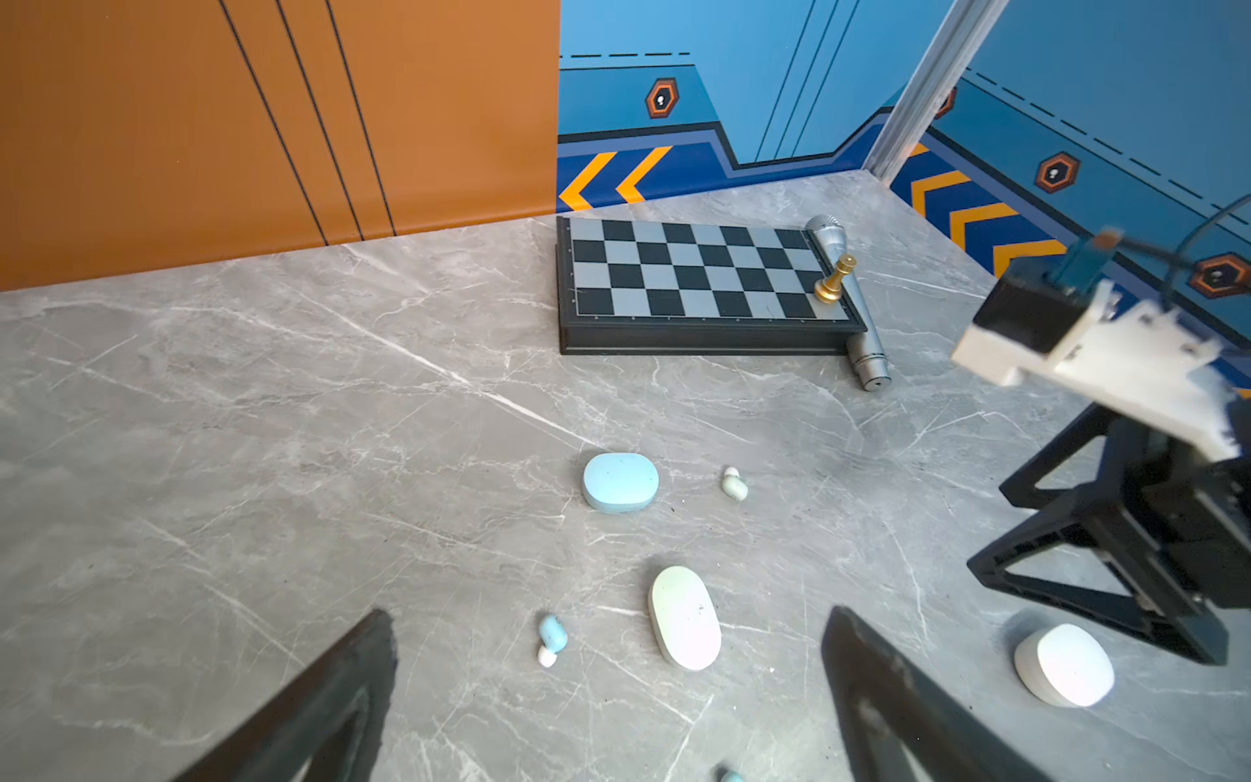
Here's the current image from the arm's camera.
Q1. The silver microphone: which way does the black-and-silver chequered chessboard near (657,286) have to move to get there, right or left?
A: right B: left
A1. A

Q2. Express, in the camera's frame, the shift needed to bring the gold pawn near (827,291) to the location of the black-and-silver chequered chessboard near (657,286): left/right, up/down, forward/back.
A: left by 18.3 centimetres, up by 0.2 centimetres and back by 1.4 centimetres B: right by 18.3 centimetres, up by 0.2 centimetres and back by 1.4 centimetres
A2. A

